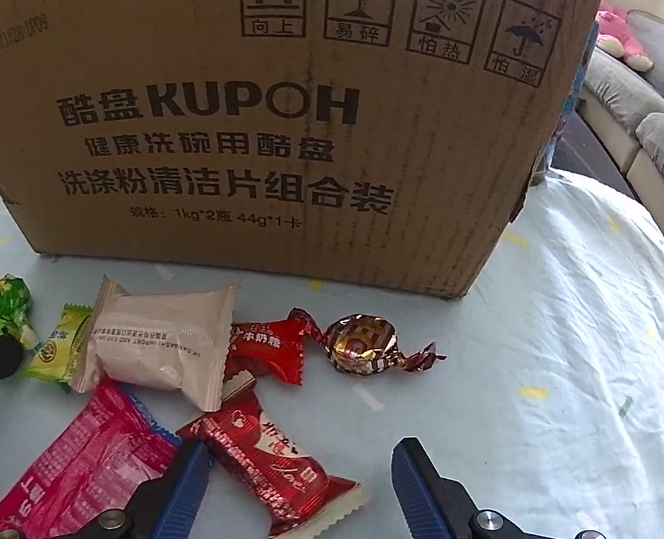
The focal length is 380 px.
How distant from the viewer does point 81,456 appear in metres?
0.096

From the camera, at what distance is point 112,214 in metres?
0.145

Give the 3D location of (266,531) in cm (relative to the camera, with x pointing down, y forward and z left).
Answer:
(8.4, 10.1, 2.0)

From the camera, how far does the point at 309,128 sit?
111 millimetres

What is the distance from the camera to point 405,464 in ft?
0.322

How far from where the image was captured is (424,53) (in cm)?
8.8

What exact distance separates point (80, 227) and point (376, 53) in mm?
147

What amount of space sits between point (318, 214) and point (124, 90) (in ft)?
0.267

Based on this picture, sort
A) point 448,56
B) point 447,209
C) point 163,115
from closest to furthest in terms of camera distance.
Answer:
1. point 448,56
2. point 163,115
3. point 447,209

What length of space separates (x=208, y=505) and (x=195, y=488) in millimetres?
21

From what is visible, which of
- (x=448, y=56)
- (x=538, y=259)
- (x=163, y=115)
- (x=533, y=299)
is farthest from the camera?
(x=538, y=259)

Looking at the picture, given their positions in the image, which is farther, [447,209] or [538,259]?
[538,259]

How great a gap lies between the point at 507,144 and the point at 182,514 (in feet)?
0.456

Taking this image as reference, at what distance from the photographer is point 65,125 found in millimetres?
108

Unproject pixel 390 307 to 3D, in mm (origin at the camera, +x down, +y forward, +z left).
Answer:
(16, 166, -25)

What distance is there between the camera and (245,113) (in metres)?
0.108

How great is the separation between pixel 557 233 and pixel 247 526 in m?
0.236

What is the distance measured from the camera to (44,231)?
0.154m

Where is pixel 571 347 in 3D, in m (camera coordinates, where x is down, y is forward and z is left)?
(0.032, 0.161, -0.121)

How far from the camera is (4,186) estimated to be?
0.423 ft

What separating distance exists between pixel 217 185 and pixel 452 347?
11.4cm

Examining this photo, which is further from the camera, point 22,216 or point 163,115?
point 22,216

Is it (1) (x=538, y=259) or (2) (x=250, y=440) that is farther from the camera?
(1) (x=538, y=259)
